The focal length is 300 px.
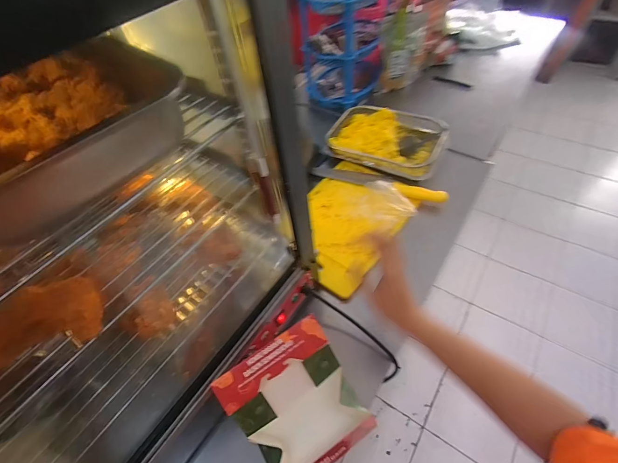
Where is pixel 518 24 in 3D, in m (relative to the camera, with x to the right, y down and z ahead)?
(0.836, -0.825, 1.208)

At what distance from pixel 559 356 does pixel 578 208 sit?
0.780 m

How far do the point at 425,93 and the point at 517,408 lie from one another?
1.107 m

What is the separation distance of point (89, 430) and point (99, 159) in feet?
1.302

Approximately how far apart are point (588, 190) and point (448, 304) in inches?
45.21

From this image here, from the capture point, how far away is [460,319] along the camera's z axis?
149.9 cm

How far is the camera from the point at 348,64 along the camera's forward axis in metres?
0.889

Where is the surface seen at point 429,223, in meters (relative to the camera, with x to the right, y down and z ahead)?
(0.319, -0.020, 0.802)

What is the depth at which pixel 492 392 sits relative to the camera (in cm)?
38.6

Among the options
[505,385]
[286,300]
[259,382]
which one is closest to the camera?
[505,385]

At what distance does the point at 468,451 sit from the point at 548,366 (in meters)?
0.617

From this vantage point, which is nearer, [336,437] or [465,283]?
[336,437]

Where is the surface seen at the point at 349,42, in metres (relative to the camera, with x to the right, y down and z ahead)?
(0.117, -0.542, 0.868)

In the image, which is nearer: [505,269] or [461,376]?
[461,376]

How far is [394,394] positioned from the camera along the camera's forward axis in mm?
1237

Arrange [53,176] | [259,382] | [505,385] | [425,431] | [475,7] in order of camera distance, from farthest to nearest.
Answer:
[475,7] > [425,431] > [259,382] > [505,385] > [53,176]

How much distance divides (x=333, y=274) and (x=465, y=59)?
106.5 cm

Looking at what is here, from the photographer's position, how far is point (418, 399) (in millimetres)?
1220

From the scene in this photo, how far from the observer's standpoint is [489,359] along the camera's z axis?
1.261 ft

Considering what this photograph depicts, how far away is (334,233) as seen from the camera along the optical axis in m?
0.720

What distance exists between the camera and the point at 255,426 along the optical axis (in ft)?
1.489

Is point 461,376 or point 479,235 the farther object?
point 479,235

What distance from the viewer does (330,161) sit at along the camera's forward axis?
0.862 meters
